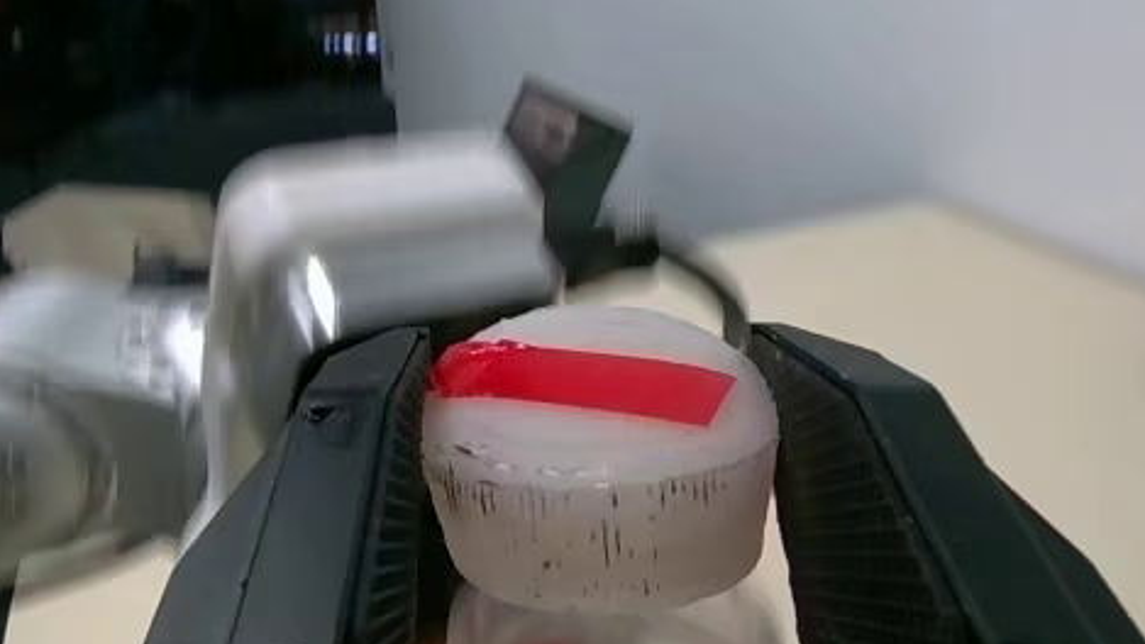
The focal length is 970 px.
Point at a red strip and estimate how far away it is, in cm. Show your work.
Location: (494, 369)
Opposite edges: (437, 365), (723, 397)
Size in pixels = √((723 - 437)² + (397 - 365)²) = 288 px
Real size ≈ 2.8 cm
Depth = focal length · real size / size in pixels = 970 · 2.8 / 288 = 9.4 cm
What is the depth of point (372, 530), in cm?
6.8
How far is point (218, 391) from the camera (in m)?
0.149
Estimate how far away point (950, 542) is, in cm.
6.3
